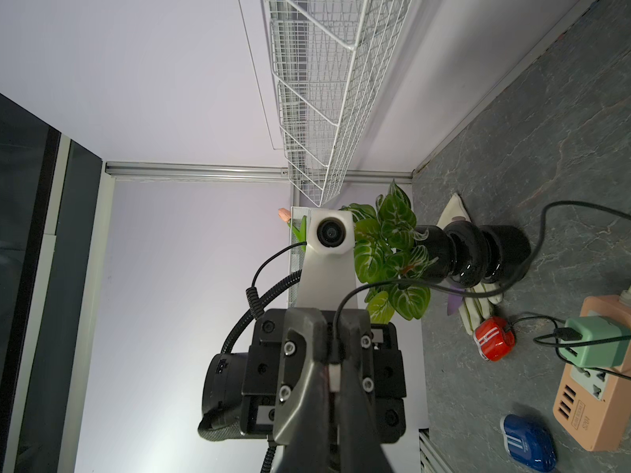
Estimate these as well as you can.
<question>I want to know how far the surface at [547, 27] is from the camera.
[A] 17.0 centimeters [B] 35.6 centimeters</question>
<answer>[B] 35.6 centimeters</answer>
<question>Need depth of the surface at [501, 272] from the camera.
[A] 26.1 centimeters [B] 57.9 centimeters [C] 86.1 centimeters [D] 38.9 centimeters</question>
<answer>[D] 38.9 centimeters</answer>
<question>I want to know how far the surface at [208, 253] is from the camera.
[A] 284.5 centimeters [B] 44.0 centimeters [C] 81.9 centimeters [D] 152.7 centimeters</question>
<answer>[C] 81.9 centimeters</answer>
